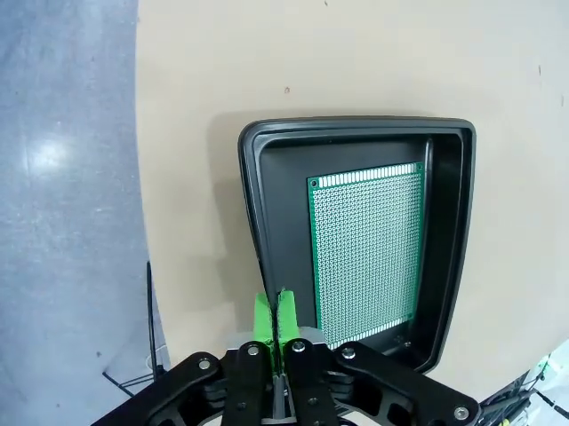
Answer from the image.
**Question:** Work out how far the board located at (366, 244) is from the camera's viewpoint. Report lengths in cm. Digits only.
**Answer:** 18.2

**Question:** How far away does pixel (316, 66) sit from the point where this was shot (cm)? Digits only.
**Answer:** 15.6

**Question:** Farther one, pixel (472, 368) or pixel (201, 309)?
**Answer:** pixel (472, 368)

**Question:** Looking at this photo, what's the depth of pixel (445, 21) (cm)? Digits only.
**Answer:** 16.6

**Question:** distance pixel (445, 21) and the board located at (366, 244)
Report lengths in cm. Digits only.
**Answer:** 16.0

